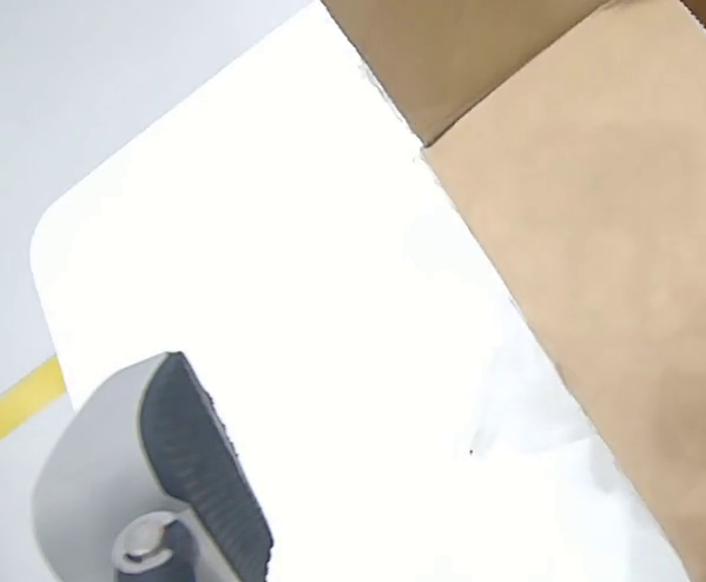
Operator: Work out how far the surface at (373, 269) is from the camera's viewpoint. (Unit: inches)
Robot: 15.4
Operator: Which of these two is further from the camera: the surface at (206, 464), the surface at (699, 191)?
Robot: surface at (699, 191)
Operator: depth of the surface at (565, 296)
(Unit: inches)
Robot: 8.5
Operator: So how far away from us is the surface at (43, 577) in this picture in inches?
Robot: 52.1
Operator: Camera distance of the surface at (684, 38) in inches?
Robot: 8.3
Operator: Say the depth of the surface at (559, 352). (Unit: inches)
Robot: 8.4
